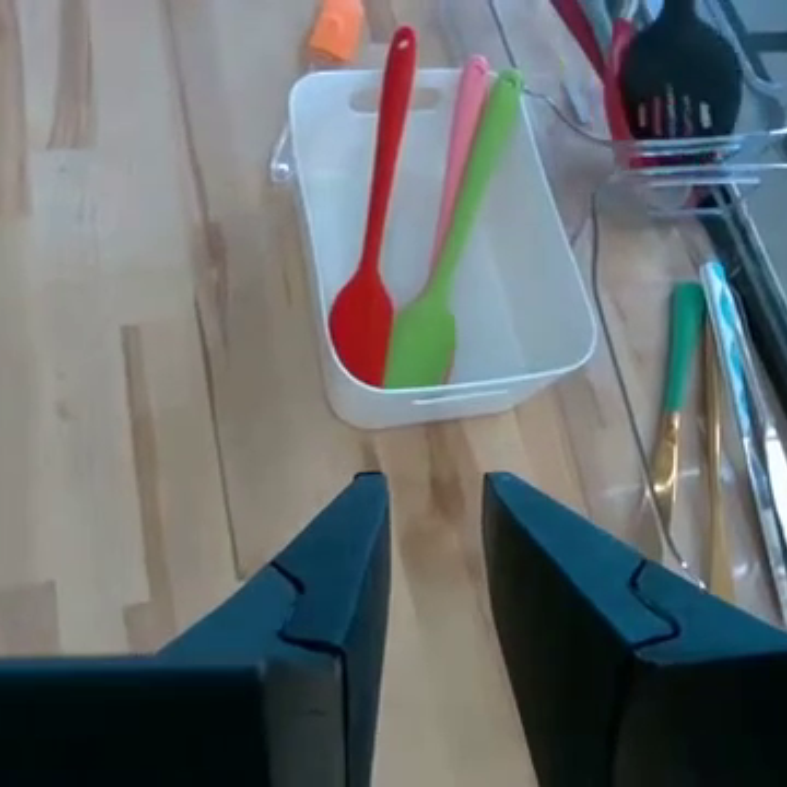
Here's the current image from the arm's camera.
Distance between end-effector fingertips and the black slotted spatula at (680, 84)?
A) 43.4 cm
B) 16.3 cm
C) 26.6 cm
D) 10.0 cm
A
Is the closest approach of the TCP's axis to the red spoon at (379, 219) within 3 cm?
A) Yes
B) No
A
How far laterally do the gripper fingers have to travel to be aligned with the green-handled utensil at (678, 361)?
A) 17.8 cm to the right
B) 17.8 cm to the left
A
Determine the lateral and vertical displacement of the end effector required to align it with the pink utensil at (464, 123) in the gripper frame.
A) 3.6 cm to the left / 5.4 cm up
B) 3.6 cm to the left / 5.4 cm down
C) 3.6 cm to the right / 5.4 cm down
D) 3.6 cm to the right / 5.4 cm up
D
How far laterally do the gripper fingers have to travel to be aligned with the green spatula at (453, 243)?
A) 2.9 cm to the right
B) 2.9 cm to the left
A
